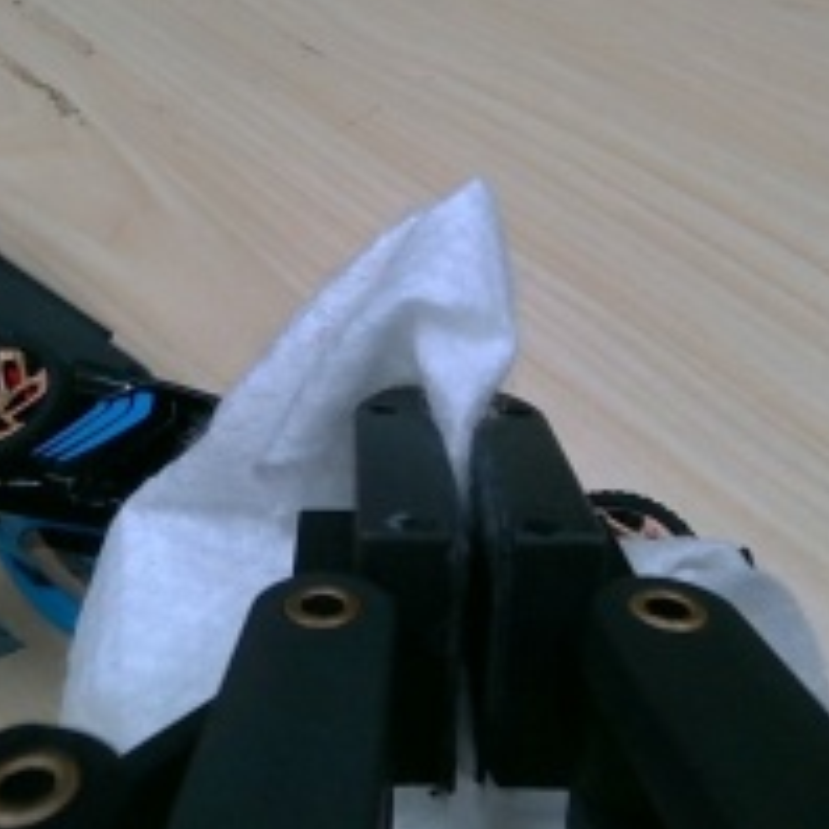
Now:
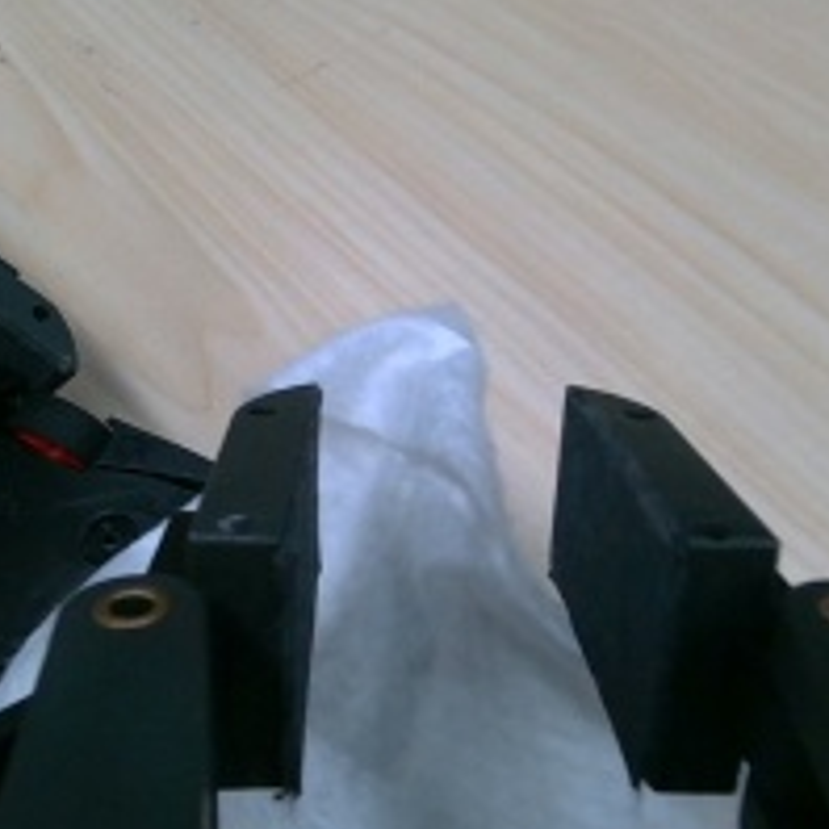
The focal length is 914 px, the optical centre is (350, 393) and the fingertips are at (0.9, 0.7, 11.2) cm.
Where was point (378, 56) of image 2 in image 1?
[427, 99]
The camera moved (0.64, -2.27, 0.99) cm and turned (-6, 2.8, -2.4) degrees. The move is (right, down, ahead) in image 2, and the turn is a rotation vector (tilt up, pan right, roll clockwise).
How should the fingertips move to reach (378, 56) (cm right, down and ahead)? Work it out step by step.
In image 1: (427, 99)
Lens distortion: small
Corrected for the turn = (427, 99) rotated by (6, -2.8, 2.4) degrees = (399, -7)
Parallax in y = -7 − 56 = -63 px
Pixels from centre = -7 − 393 = -400 px
Depth = (focal length × move down − pixels from centre × move ahead) / parallax = (914 × (-2.27) − (-400) × 0.99) / (-63) = (-2074.78 − (-396)) / (-63) = -1678.78 / (-63) = 26.6 cm
Right of the camera = (x − centre x) × depth / focal length = (378 − 350) × 26.6 / 914 = 0.8 cm
Down from the camera = (y − centre y) × depth / focal length = (56 − 393) × 26.6 / 914 = -9.8 cm
Offset = (right, down, depth) − fingertips = (0.8, -9.8, 26.6) − (0.9, 0.7, 11.2) = (-0.1, -10.5, 15.4) cm
Would the fingertips close on that exact spot? no
